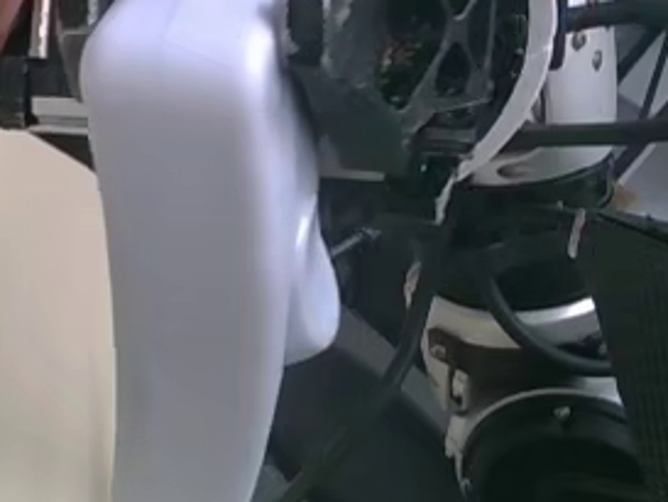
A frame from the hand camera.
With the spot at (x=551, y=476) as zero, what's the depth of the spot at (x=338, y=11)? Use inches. -8.4
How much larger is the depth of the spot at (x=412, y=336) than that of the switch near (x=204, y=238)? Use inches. 8.9
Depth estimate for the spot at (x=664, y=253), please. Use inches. 3.7
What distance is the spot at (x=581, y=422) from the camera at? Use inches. 11.3
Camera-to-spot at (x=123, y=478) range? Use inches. 3.7
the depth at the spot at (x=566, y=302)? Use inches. 11.4
